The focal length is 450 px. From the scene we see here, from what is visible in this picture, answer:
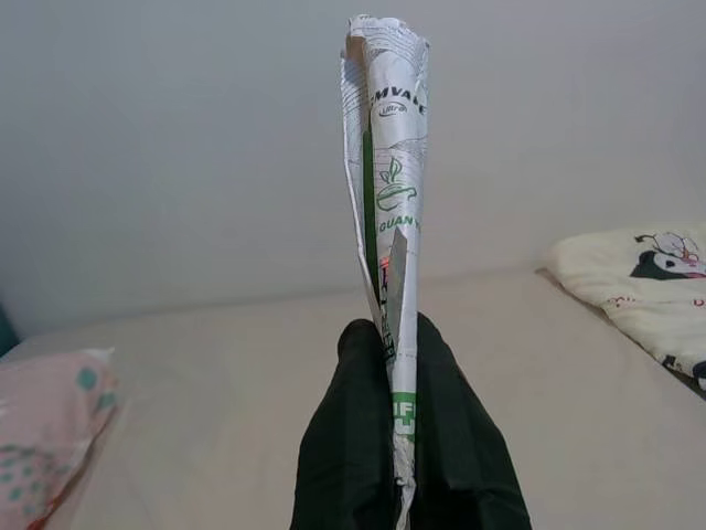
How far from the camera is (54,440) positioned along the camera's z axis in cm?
60.0

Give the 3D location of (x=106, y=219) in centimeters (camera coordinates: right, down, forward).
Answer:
(-52.7, -9.6, 94.0)

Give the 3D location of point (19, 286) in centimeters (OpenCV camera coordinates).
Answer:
(-74.4, 4.7, 98.4)

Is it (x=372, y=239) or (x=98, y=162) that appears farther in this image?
(x=98, y=162)

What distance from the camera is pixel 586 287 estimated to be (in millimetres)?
893

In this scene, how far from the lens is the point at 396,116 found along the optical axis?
122 millimetres

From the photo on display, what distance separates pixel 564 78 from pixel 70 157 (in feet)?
3.26

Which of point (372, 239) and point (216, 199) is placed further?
point (216, 199)

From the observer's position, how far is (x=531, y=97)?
2.965ft

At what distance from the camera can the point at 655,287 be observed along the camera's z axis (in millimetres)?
832

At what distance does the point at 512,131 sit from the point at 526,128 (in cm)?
3.0

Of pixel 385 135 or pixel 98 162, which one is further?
pixel 98 162

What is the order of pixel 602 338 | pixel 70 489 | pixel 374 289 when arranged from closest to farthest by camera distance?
pixel 374 289 → pixel 70 489 → pixel 602 338

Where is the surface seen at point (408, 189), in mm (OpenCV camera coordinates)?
(12, -18, 110)

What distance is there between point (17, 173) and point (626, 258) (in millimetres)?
1242

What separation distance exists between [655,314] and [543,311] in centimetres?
18.9

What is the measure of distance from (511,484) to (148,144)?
3.188 feet

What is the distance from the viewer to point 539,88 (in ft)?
2.94

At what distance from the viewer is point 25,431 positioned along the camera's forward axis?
0.58 metres

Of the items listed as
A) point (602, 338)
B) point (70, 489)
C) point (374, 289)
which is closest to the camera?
point (374, 289)

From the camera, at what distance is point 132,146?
0.89 m

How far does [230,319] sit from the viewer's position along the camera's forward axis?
3.212ft

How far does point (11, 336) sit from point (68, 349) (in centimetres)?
19.7
